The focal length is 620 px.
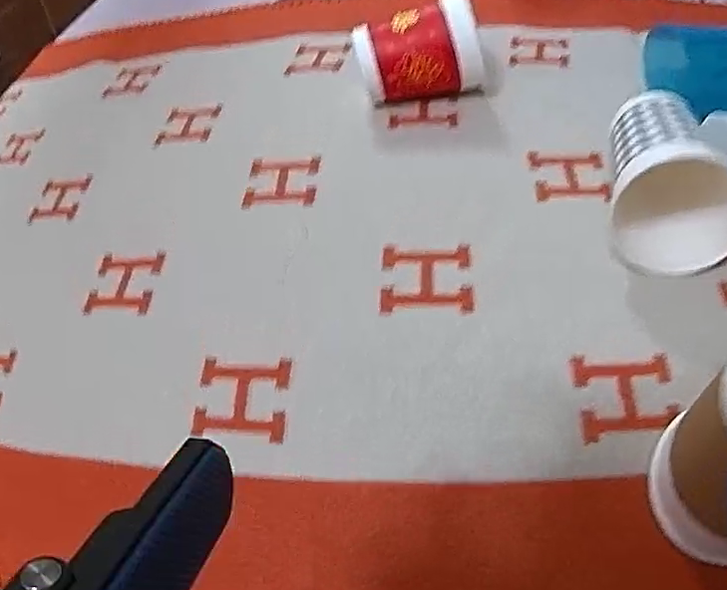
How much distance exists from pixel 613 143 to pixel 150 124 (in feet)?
1.095

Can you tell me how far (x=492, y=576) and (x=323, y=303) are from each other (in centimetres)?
15.5

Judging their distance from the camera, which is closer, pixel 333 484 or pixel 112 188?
pixel 333 484

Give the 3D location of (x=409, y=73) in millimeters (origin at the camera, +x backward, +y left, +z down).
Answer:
(-374, -26, -141)

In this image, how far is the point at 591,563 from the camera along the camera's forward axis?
0.207 metres

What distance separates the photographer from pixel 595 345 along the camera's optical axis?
0.268 metres

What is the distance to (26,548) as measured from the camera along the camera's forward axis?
9.54 inches

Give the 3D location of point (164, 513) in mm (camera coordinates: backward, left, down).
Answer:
(-93, 34, 35)

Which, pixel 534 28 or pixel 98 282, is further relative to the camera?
pixel 534 28

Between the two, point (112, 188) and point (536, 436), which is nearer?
point (536, 436)

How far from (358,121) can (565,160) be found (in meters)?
0.140

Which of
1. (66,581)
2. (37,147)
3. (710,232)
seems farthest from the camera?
(37,147)

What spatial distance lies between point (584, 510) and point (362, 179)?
226mm

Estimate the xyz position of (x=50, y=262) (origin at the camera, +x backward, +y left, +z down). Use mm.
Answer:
(-360, 204, -19)

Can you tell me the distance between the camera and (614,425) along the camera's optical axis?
24.2 cm

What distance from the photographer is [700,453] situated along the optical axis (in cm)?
17.7

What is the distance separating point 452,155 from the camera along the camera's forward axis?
0.365 m

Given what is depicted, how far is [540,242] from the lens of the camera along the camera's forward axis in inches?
12.29

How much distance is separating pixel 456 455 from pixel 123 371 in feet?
0.566

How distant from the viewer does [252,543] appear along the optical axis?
234mm

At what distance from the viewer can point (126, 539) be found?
8.6 centimetres

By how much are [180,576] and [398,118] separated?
0.349 m

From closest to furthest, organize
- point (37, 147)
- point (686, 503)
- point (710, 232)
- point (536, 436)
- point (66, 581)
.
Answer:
point (66, 581), point (686, 503), point (536, 436), point (710, 232), point (37, 147)
